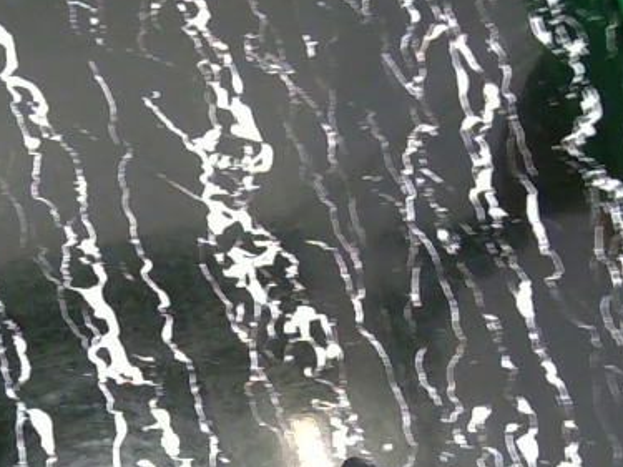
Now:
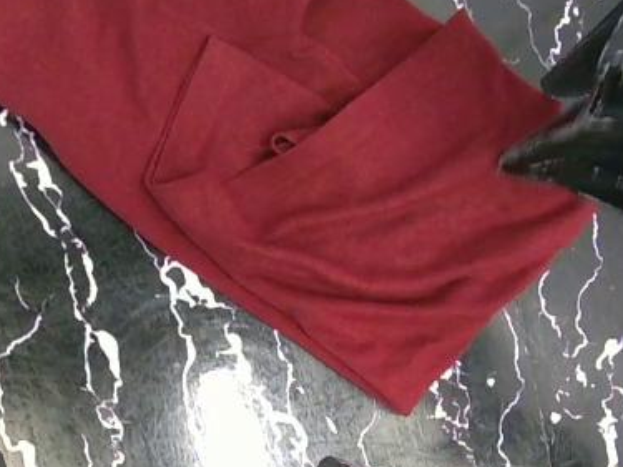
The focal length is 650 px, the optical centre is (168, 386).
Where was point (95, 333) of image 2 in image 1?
[28, 411]
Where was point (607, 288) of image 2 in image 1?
[469, 363]
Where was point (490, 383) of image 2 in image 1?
[388, 447]
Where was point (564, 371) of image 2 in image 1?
[444, 435]
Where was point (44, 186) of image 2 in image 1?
out of view
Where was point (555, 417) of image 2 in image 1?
out of view
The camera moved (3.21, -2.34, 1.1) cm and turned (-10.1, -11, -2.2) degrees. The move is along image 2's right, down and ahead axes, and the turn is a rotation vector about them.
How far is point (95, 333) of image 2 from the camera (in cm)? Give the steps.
In image 1: (28, 411)
Lens distortion: small
Without the rotation = (28, 411) rotated by (10.1, 11, 2.2) degrees = (156, 293)
Disparity in x = 156 - 95 = 61 px
Pixels from centre = 156 - 168 = -12 px
Depth = (focal length · move right - pixels from centre · move ahead) / disparity = (650 · 3.21 - (-12) · 1.1) / 61 = (2086.5 - (-13.2)) / 61 = 2099.7 / 61 = 34.4 cm
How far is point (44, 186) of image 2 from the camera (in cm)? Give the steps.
In image 1: out of view, so can't triangulate
Estimated depth ≈ 34.4 cm
